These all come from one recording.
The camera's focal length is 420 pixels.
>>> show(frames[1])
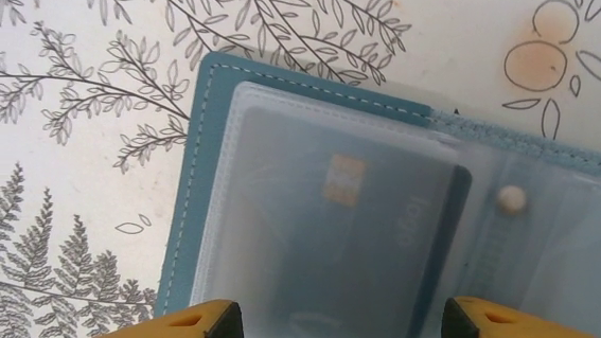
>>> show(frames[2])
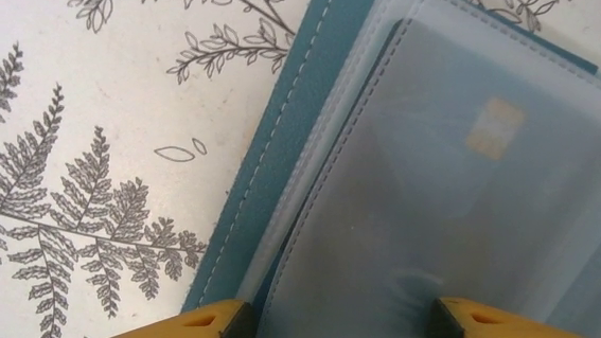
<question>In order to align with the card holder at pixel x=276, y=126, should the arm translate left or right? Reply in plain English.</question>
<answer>Pretty sure it's left.</answer>
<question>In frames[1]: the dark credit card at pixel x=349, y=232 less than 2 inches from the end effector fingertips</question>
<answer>yes</answer>
